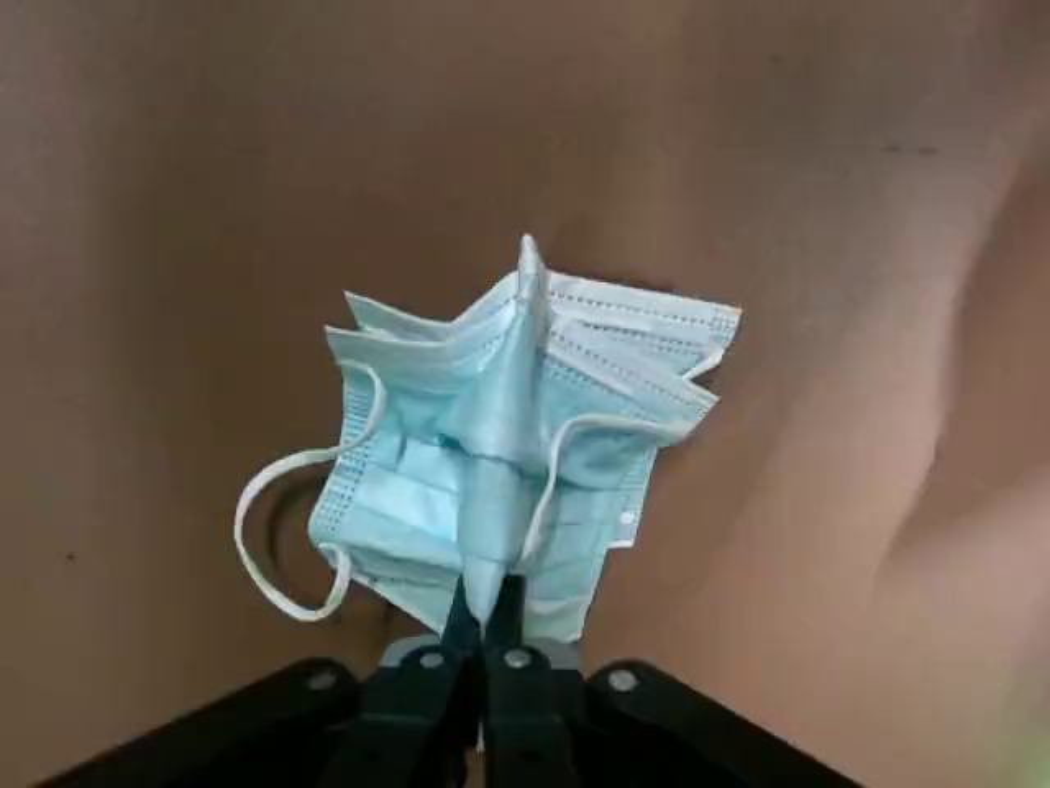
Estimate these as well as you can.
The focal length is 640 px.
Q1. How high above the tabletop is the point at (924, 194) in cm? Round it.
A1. 0

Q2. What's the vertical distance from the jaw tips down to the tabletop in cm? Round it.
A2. 5

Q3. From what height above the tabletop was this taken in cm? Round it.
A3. 18

